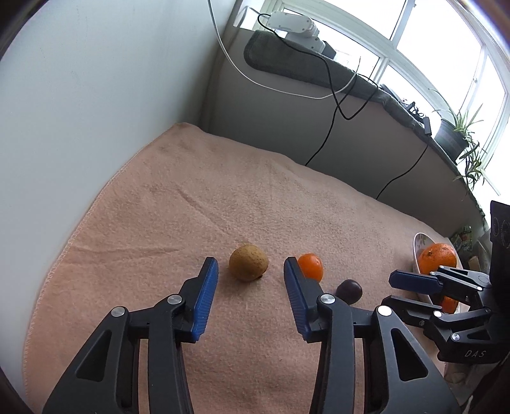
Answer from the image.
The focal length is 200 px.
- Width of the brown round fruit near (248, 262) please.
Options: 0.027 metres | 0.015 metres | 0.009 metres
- 0.027 metres
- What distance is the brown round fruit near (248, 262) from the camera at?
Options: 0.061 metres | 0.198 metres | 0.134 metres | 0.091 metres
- 0.134 metres
